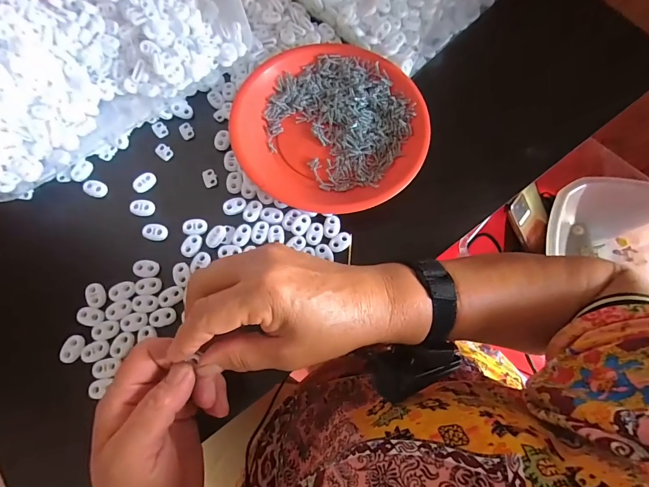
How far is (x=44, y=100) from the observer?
13.39 inches

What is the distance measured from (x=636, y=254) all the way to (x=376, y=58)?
0.518 meters

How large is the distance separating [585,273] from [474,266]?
8.0cm

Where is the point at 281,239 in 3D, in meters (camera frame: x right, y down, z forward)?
(-0.041, -0.004, 0.335)

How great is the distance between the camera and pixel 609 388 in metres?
0.197

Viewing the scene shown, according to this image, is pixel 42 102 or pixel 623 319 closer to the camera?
pixel 623 319

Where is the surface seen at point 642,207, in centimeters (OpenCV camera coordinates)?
(48.8, -5.6, 54.0)

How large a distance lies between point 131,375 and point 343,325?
133 millimetres

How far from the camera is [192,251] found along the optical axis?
0.328 m

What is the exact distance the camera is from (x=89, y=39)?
0.356m

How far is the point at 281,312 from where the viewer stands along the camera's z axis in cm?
19.3

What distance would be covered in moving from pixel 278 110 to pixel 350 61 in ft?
0.309

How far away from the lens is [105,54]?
36.0 cm

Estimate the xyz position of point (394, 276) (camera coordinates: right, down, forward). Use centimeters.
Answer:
(4.8, 2.3, 24.2)

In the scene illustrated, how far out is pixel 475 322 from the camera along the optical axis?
9.92 inches

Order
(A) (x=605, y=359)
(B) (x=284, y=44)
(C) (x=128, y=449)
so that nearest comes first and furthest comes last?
(C) (x=128, y=449)
(A) (x=605, y=359)
(B) (x=284, y=44)

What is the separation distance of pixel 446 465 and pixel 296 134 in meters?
0.312

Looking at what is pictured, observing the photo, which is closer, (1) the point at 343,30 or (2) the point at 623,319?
(2) the point at 623,319

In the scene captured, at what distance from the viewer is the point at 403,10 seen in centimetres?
40.9

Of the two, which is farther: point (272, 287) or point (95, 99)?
point (95, 99)

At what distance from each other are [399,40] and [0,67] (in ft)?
1.319

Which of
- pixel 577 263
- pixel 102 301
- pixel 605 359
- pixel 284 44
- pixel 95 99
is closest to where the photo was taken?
pixel 605 359

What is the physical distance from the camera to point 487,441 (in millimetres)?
192
